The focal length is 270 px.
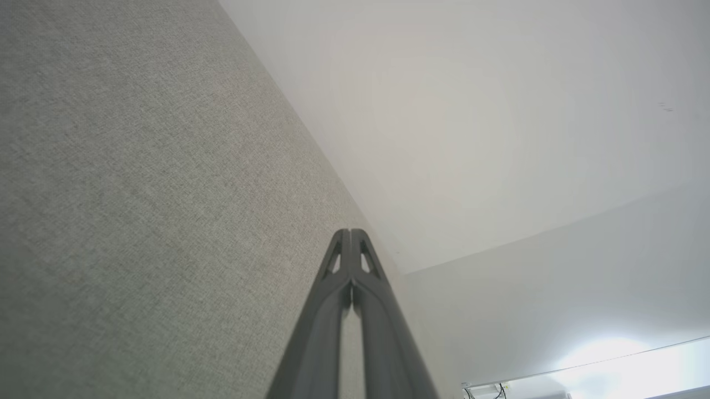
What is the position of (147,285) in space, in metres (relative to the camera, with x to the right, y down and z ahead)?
(-0.113, 0.053, 0.146)

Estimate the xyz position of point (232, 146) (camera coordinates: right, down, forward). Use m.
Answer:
(-0.112, -0.041, 0.249)

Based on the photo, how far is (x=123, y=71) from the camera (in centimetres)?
18.4

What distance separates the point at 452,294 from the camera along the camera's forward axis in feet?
2.822

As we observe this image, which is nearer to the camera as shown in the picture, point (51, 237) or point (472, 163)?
point (51, 237)

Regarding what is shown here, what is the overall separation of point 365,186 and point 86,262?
2.003ft

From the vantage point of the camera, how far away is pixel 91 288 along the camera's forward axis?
0.409ft

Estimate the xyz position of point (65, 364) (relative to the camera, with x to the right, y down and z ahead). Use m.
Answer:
(-0.125, 0.076, 0.108)

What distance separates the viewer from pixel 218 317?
0.173 metres

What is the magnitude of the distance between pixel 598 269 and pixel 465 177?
0.536 metres

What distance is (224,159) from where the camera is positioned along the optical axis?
0.762 feet

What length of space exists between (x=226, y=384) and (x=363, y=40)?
570 mm

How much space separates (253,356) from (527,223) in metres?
0.761

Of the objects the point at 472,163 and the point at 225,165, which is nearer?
the point at 225,165

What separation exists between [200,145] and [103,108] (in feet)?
0.212

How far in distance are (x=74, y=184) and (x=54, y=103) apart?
0.048 m

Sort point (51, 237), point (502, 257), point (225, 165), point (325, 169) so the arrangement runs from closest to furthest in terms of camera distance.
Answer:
point (51, 237)
point (225, 165)
point (325, 169)
point (502, 257)

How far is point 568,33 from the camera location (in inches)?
18.82

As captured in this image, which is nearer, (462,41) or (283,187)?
(283,187)

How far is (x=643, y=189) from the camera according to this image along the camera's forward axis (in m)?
0.634

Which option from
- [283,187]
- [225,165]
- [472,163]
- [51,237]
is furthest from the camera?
[472,163]

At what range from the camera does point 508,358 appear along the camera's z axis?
2.828 ft

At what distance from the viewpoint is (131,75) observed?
0.616ft
